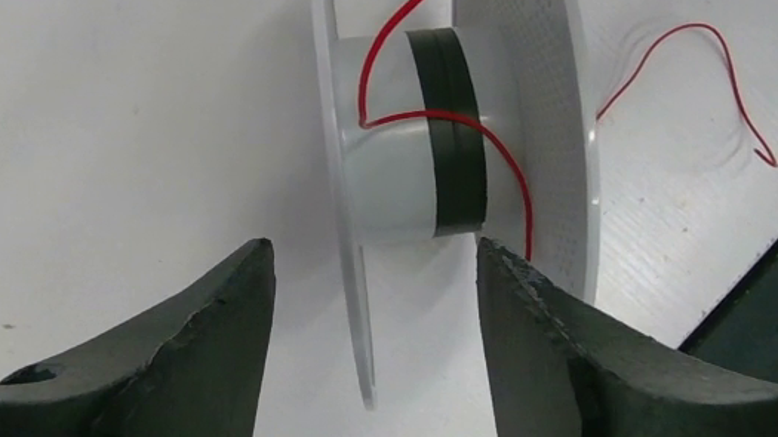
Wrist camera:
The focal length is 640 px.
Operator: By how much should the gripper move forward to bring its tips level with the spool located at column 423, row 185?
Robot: 58 millimetres
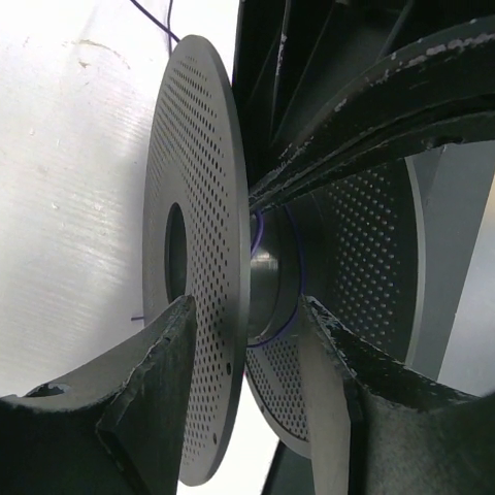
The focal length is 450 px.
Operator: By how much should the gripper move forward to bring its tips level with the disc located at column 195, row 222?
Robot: 31 millimetres
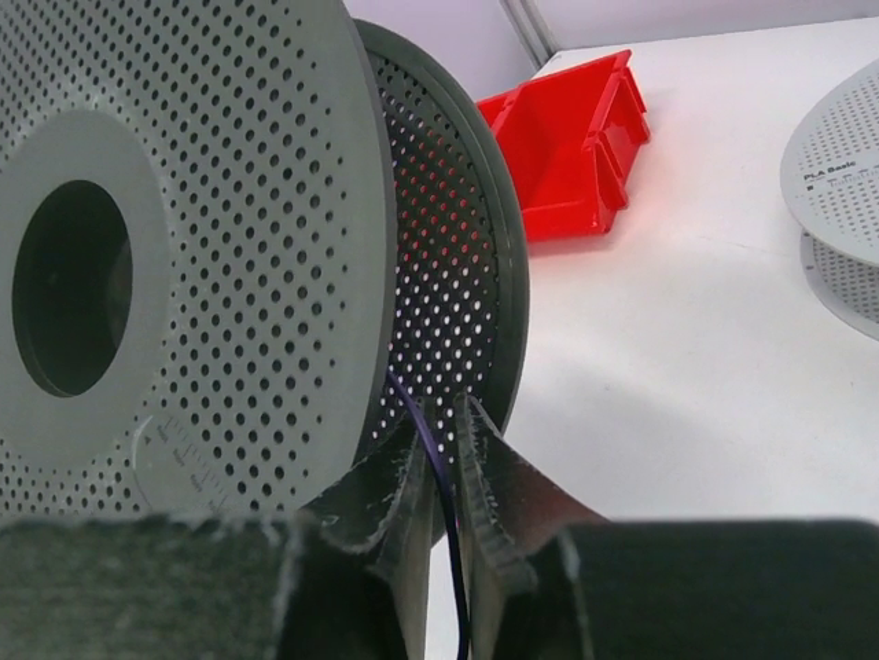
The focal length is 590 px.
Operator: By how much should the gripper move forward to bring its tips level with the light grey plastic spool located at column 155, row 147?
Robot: 36 millimetres
